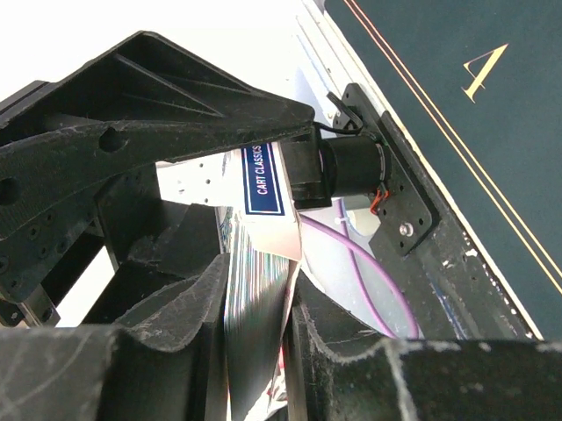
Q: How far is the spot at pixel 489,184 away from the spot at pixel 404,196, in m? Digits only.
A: 0.091
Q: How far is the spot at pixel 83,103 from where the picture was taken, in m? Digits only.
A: 0.127
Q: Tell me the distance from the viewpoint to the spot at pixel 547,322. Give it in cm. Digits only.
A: 26.1
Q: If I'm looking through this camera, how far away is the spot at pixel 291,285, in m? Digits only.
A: 0.104
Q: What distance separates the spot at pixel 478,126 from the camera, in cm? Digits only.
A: 29.4
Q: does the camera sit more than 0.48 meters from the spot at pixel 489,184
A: nope
